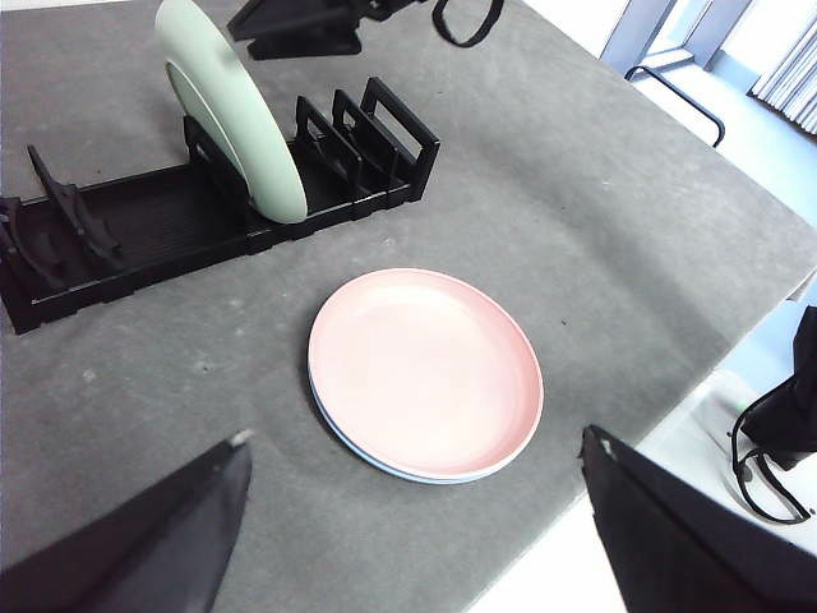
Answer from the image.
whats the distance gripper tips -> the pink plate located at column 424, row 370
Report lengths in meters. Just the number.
0.387
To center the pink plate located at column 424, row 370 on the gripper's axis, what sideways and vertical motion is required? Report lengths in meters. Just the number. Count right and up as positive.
[0.004, -0.160]
